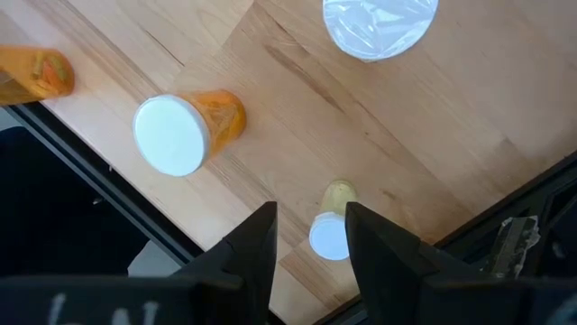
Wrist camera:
With a barrier placed midway between the white cap at pixel [169, 125] and the wider orange bottle at pixel [37, 73], which side of it in the image, right or left, would the arm reach to grab the wider orange bottle at pixel [37, 73]?
=> left
Suppose someone rolled the wider orange bottle at pixel [37, 73] directly at the white cap at pixel [169, 125]. Would it head toward the right or left of the photo?
=> right
